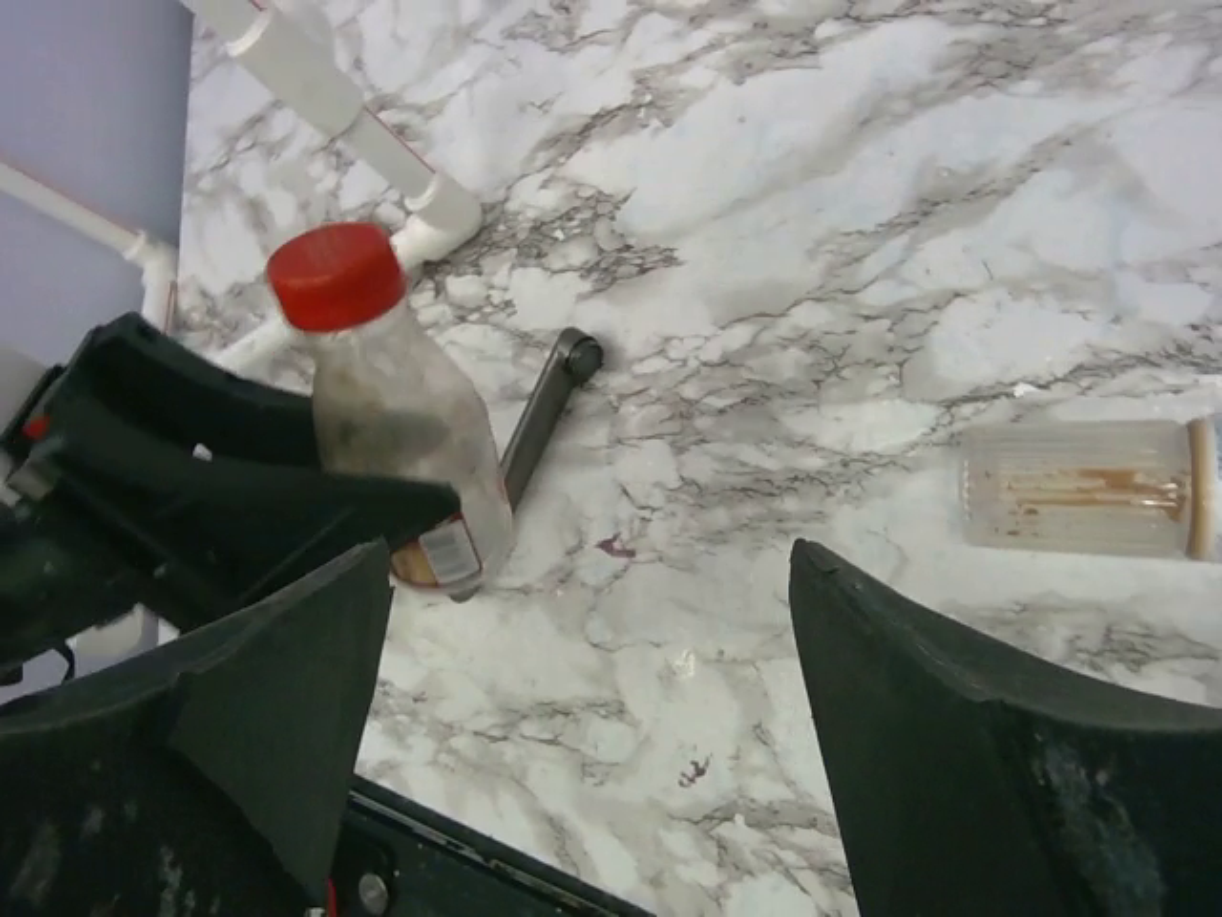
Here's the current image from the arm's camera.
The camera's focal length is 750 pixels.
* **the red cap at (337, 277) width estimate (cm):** 3.6
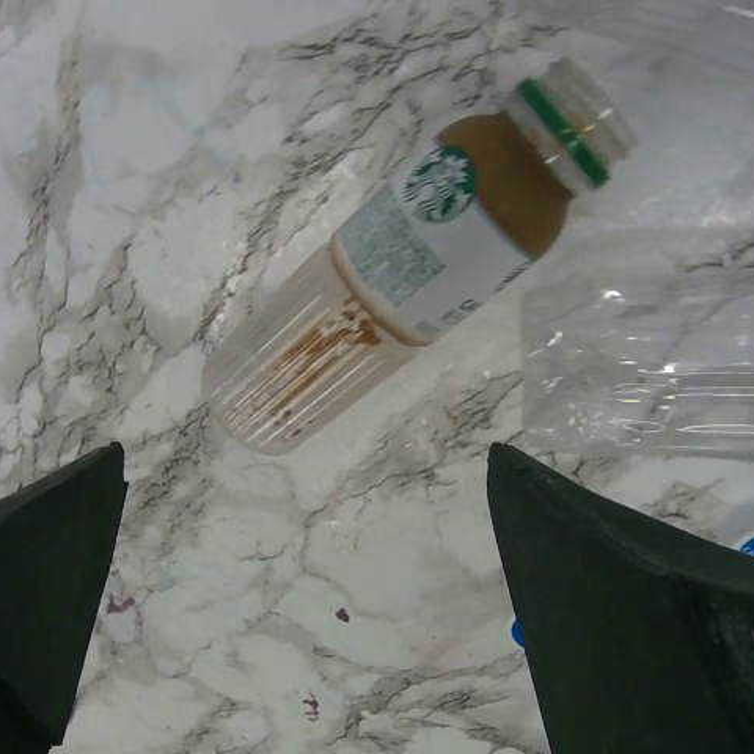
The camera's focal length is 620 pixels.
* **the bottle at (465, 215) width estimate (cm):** 5.0
